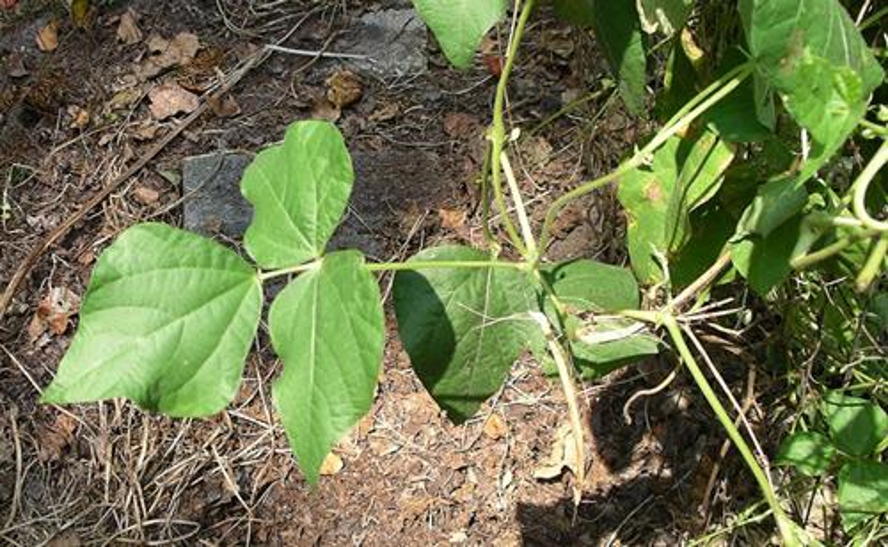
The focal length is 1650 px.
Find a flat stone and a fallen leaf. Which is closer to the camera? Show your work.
Flat stone: at (388, 43), depth ~ 123.2 cm
Fallen leaf: at (558, 455), depth ~ 101.6 cm
Compare the depths: 101.6 < 123.2
Closer: fallen leaf
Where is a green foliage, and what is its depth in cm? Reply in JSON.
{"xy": [327, 354], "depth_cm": 68.7}
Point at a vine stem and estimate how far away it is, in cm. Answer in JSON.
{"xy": [654, 142], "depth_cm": 72.3}
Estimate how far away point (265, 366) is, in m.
1.095
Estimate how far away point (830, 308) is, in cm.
84.4
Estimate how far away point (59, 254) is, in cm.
115.9
